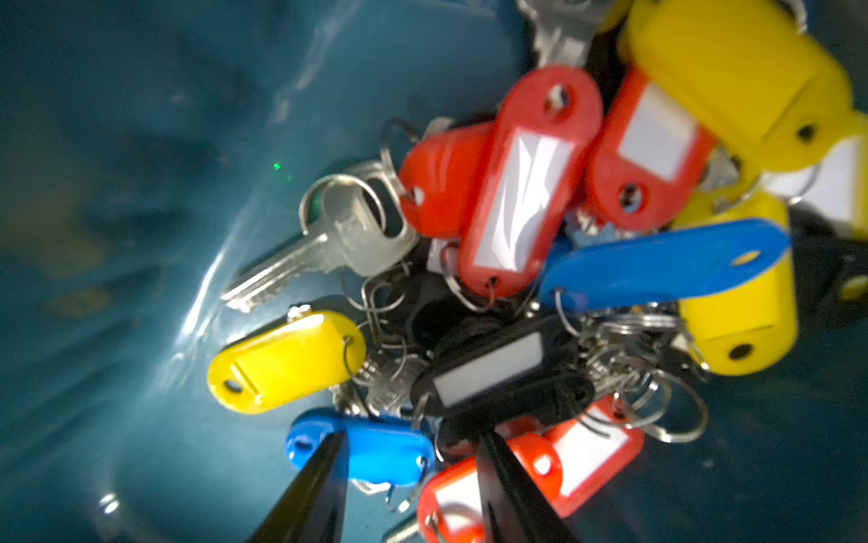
> Measure the gap from the fingertips to the keys near (516, 211). Roughly is fine. Say it as you would aloud.
Seventy-two millimetres.
> I'm teleoperating. How do I nudge the gripper in its own frame to get to the blue tag near (375, 451)? Roughly is fine. Say it as you would aloud.
Left fifteen millimetres, down two millimetres, back zero millimetres.
> Sideways, where's the storage box near (118, 235) compared to the fingertips? Roughly is fine. Say it as you would aloud.
Left fifty-eight millimetres.
